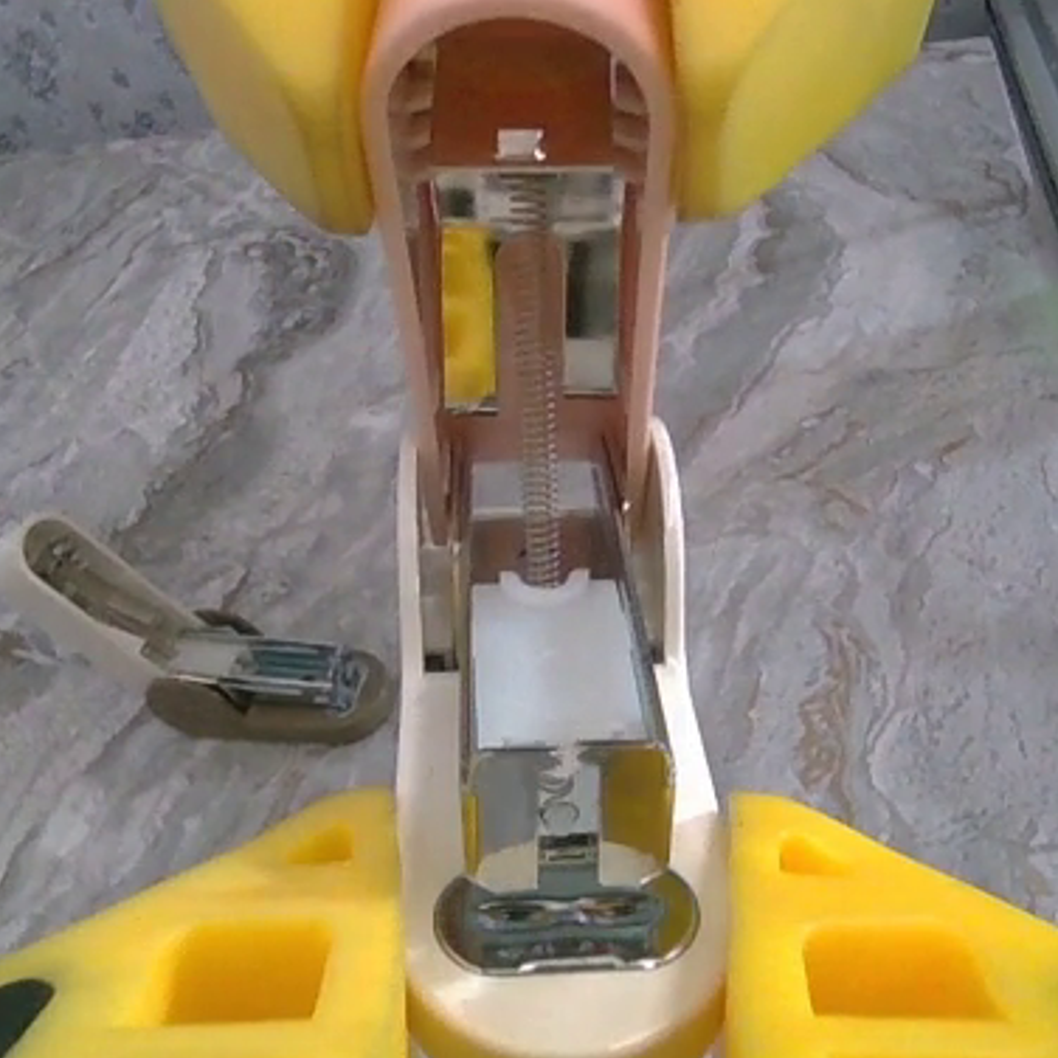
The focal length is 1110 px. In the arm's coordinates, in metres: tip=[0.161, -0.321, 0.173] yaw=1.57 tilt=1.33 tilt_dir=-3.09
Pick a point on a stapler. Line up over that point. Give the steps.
Stapler: pixel (536, 628)
Spot straight below the gripper: (563, 875)
Offset right in the picture ≈ 0.003 m
Offset up in the picture ≈ 0.006 m
Picture right, in the arm's axes = (cos(yaw), sin(yaw)) = (cos(1.57), sin(1.57)) = (0.001, 1.000)
Picture up, in the arm's axes = (-sin(yaw), cos(yaw)) = (-1.000, 0.001)
Move = offset right × picture right + offset up × picture up = 0.003 × (0.001, 1.000) + 0.006 × (-1.000, 0.001) = (-0.006, 0.003) m
Target = tip + move = (0.161, -0.321) + (-0.006, 0.003) = (0.155, -0.318) m
Distance to move = √((-0.006)² + 0.003²) = 0.007 m
Already lined up (within 0.02 m)? 0.007 < 0.02, so yes
